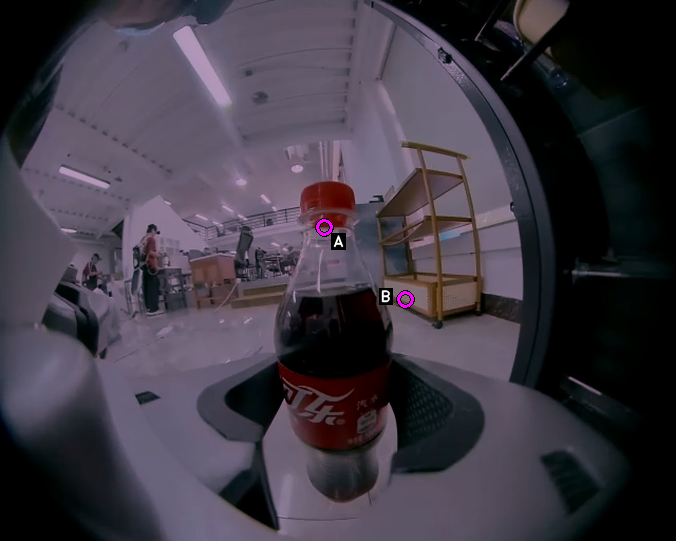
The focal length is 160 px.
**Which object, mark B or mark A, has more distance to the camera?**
mark B

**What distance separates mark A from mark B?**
93.5 centimeters

